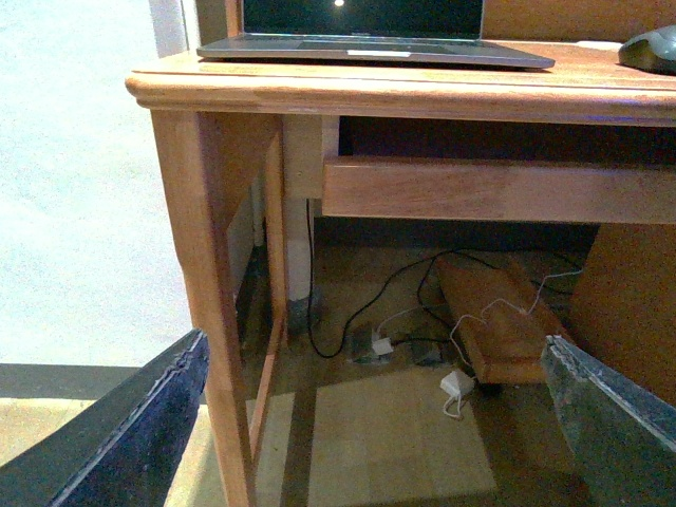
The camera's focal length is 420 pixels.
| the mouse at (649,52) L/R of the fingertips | right |
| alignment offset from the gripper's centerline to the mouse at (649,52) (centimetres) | 27 right and 4 up |
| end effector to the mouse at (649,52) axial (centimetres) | 34 |
